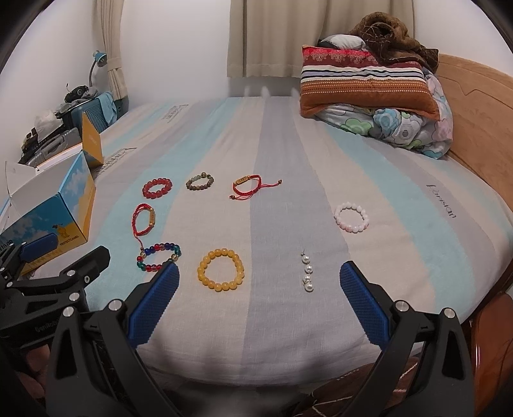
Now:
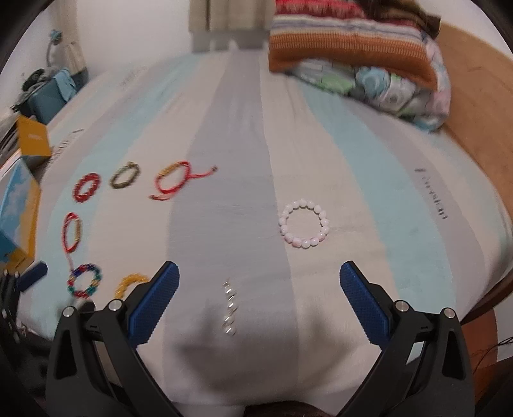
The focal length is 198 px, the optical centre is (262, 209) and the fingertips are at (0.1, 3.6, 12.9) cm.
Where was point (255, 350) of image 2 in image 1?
[329, 303]
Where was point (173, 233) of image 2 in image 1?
[254, 222]
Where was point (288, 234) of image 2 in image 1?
[342, 223]
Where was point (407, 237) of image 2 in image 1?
[425, 229]
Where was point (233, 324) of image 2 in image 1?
[311, 283]
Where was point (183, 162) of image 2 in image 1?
[255, 175]
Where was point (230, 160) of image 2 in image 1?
[288, 178]
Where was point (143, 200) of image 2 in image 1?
[222, 199]
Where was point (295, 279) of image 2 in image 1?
[351, 252]
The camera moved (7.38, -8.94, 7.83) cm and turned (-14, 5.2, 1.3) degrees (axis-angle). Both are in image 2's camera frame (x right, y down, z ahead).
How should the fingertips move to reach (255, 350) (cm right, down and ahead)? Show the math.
Same point in image 1: (329, 303)
Lens distortion: too large to triangulate
Depth ≈ 17.0 cm
Right of the camera ≈ -0.7 cm
Down from the camera ≈ 14.8 cm
Offset = (right, down, depth) - fingertips = (-0.7, 14.8, 17.0) - (0.1, 3.6, 12.9) = (-0.8, 11.2, 4.1) cm
Would closing now pinch that exact spot? no
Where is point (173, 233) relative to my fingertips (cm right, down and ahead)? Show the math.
Same point in image 1: (254, 222)
Lens distortion: too large to triangulate
Depth ≈ 24.0 cm
Right of the camera ≈ -11.7 cm
Down from the camera ≈ 3.2 cm
Offset = (right, down, depth) - fingertips = (-11.7, 3.2, 24.0) - (0.1, 3.6, 12.9) = (-11.8, -0.4, 11.1) cm
Would closing now pinch that exact spot? no
